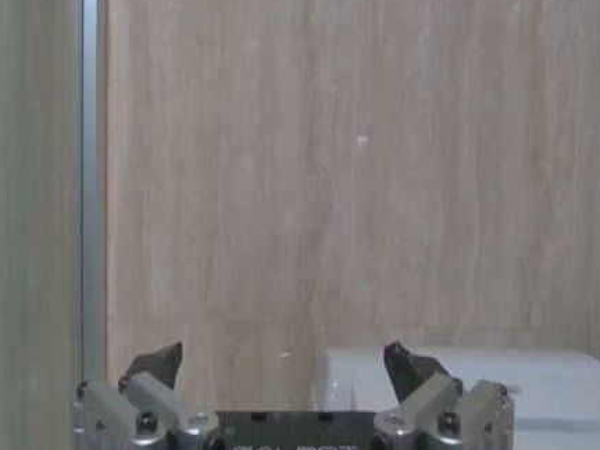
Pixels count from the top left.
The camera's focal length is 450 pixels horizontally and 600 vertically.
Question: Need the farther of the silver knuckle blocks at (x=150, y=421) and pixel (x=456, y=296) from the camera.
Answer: pixel (x=456, y=296)

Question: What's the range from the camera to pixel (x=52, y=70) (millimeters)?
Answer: approximately 680 millimetres

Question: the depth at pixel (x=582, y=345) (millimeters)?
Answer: approximately 772 millimetres

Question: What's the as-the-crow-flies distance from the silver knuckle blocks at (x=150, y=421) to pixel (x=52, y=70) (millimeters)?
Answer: approximately 703 millimetres

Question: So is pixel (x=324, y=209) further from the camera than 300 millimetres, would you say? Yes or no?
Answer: yes

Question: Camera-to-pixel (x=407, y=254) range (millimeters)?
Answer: approximately 764 millimetres

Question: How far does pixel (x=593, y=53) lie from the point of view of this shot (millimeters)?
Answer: approximately 786 millimetres

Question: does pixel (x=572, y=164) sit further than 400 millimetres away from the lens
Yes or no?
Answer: yes

